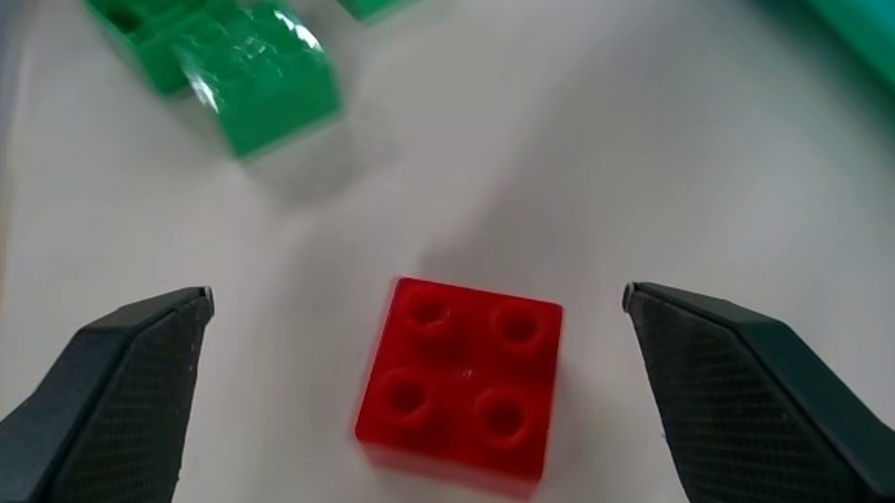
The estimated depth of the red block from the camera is 0.101 meters.
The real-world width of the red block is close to 0.030 meters.
